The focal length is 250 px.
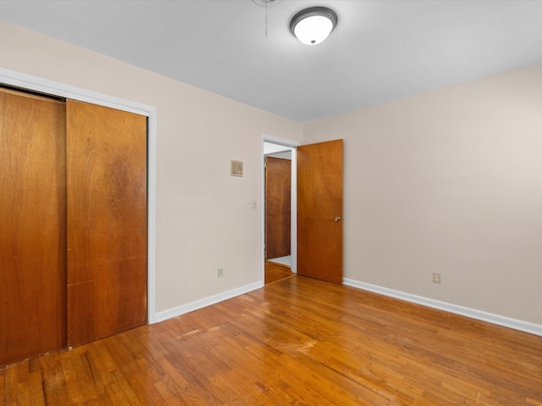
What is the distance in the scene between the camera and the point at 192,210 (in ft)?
9.16

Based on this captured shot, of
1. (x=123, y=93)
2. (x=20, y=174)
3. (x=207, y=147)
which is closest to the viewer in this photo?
(x=20, y=174)

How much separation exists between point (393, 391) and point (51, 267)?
2656 millimetres

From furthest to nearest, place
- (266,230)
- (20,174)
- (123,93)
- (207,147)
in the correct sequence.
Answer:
1. (266,230)
2. (207,147)
3. (123,93)
4. (20,174)

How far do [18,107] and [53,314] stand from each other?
1.62 metres

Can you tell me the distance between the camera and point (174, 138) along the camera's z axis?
8.63 ft

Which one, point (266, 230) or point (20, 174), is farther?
point (266, 230)

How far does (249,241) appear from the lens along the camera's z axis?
3.40 m

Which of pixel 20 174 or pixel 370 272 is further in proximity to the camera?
pixel 370 272

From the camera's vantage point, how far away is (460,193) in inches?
111

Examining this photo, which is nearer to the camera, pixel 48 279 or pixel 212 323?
pixel 48 279

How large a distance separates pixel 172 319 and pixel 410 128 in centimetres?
347

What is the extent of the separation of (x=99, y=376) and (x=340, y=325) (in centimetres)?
203

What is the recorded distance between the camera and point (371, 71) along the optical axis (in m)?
2.50

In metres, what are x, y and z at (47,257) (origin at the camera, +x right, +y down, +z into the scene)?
(-1.78, 0.43, 1.94)

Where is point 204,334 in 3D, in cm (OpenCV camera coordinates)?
(-62, 121, 230)

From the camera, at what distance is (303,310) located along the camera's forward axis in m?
2.83

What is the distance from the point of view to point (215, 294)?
300cm

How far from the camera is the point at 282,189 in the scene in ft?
17.9

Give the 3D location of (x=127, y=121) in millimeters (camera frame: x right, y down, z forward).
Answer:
(-1343, -763, 2304)

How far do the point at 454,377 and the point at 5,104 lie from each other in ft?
12.2

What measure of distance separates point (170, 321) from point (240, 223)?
136 centimetres

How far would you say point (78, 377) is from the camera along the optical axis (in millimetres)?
1699
